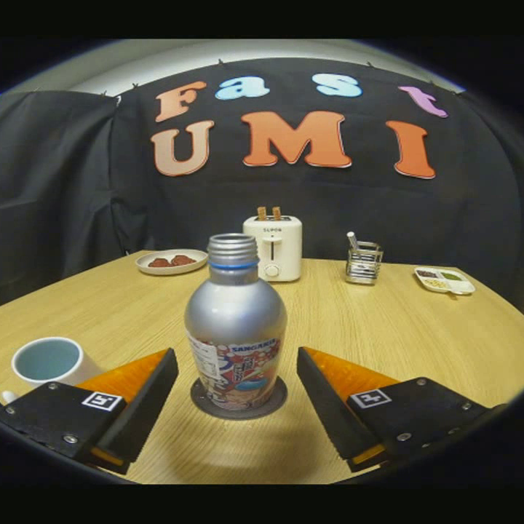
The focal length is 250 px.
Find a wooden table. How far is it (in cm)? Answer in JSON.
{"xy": [397, 334], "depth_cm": 25.2}
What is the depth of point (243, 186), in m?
0.771
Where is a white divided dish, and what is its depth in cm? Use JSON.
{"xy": [444, 279], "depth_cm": 38.8}
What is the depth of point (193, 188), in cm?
84.9
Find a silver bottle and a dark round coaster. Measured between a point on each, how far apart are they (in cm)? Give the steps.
Silver bottle: pixel (235, 327), depth ≈ 11.6 cm
Dark round coaster: pixel (239, 408), depth ≈ 15.5 cm
Difference in the image plane ≈ 10.5 cm
Depth difference = 15.5 - 11.6 = 3.9 cm
Straight-line distance = √(difference in the image plane² + depth difference²) = √(10.5² + 3.9²) = 11.2 cm
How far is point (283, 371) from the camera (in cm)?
21.4
